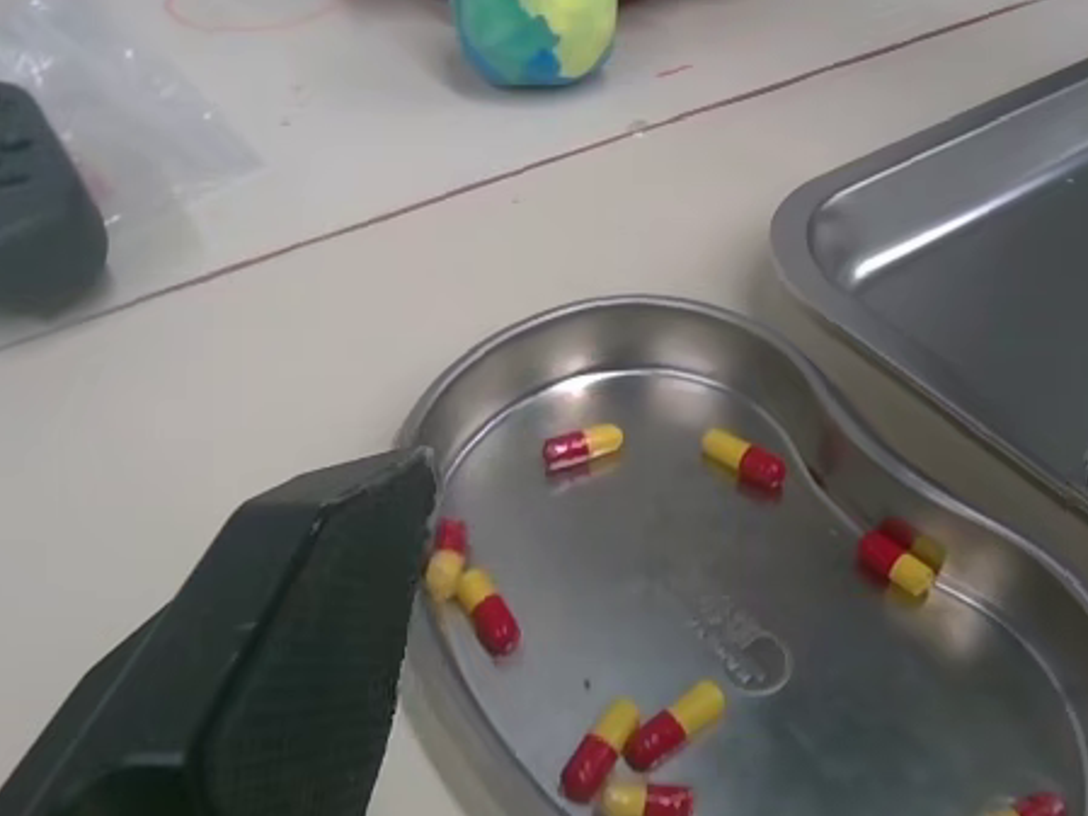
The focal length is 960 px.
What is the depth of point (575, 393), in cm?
24.9
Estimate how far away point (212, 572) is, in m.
0.07
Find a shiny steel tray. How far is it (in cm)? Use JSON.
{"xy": [880, 717], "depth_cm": 19.1}
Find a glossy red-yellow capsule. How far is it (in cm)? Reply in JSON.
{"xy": [497, 630], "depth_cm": 19.9}
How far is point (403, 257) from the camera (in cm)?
29.8
